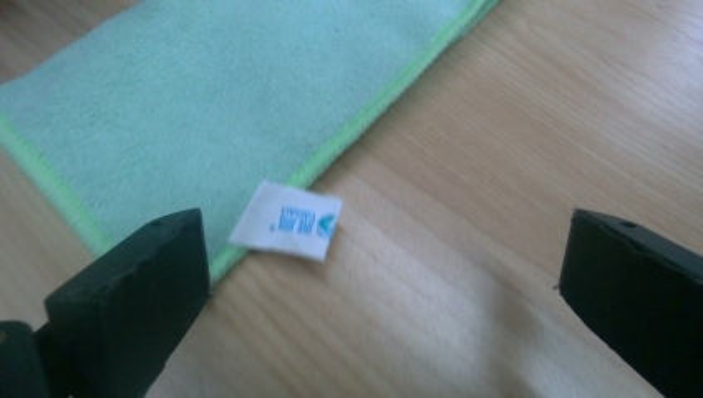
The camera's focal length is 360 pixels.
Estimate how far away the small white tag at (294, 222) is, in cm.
12.0
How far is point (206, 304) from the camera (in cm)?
11.4
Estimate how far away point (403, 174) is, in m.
0.132
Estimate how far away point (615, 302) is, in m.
0.071
